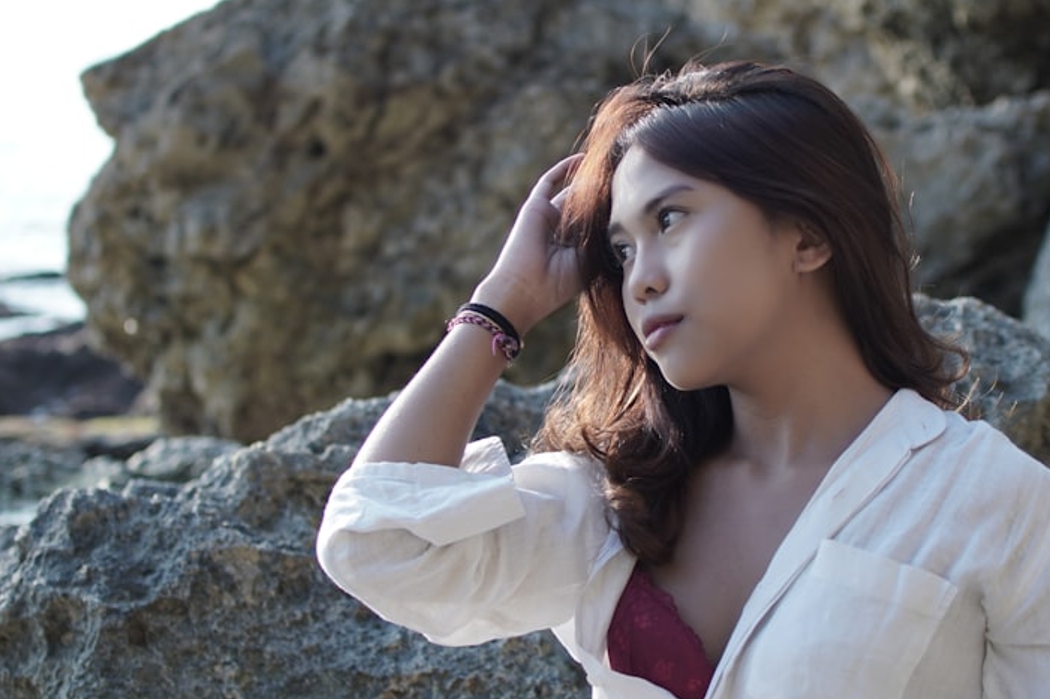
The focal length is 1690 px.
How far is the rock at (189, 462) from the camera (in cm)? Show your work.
Edge pixels: (125, 469), (239, 445)
Physical span ≈ 25.0 cm
Span in the image = √((239 − 125)² + (469 − 445)²) = 116 px
Distance from the camera = focal length × physical span ÷ span in the image = 1690 × 25.0 ÷ 116 = 364.2 cm
